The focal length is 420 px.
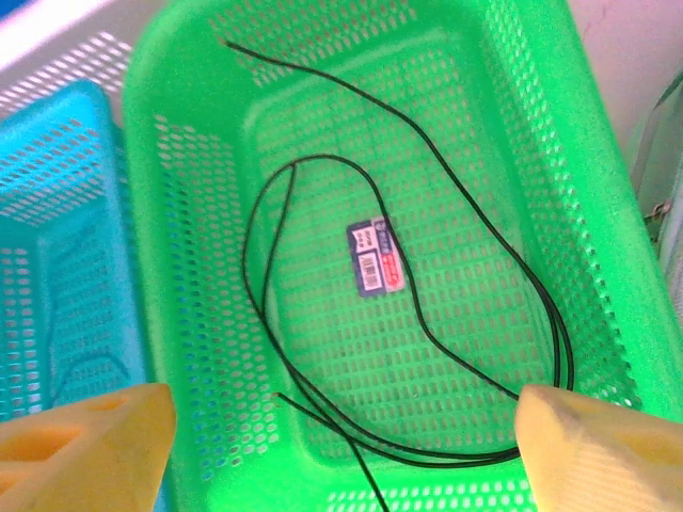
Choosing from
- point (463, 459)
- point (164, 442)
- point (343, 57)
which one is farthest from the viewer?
point (343, 57)

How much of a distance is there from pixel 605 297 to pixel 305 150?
0.762 ft

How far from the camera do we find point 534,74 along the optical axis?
20.4 centimetres

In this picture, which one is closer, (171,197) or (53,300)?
(171,197)

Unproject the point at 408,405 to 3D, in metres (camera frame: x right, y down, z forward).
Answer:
(0.047, 0.102, 0.286)

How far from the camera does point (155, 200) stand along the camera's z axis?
10.74 inches

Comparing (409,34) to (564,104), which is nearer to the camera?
(564,104)

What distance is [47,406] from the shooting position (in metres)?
0.404

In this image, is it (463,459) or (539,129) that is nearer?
(539,129)

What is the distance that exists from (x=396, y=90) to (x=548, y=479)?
28.3cm

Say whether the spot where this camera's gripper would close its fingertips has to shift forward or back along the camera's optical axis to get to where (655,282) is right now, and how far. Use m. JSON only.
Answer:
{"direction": "forward", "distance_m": 0.069}

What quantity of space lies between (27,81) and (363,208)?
310mm

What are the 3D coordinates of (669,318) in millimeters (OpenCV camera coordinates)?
(127, 24, 160)

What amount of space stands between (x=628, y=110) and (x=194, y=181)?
293mm

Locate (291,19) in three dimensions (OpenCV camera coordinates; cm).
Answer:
(-3.3, -16.4, 28.8)

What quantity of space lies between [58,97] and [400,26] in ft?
0.820

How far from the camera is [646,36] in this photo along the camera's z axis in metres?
0.262

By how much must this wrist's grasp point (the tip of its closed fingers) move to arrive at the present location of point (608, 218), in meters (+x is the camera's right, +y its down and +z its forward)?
(0.110, -0.049, 0.078)

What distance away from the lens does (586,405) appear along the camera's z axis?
0.079 metres

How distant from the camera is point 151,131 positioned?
0.285 meters

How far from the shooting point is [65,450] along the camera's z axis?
64mm

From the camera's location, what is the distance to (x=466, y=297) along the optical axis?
0.278 metres

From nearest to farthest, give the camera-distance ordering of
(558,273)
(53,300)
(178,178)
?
(558,273) < (178,178) < (53,300)

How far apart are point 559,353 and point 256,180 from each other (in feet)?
0.835

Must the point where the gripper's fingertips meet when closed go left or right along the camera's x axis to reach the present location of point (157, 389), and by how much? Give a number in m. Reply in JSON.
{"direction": "left", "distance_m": 0.040}

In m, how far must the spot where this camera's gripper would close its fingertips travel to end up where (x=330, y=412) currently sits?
0.227

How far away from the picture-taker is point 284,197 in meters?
0.338
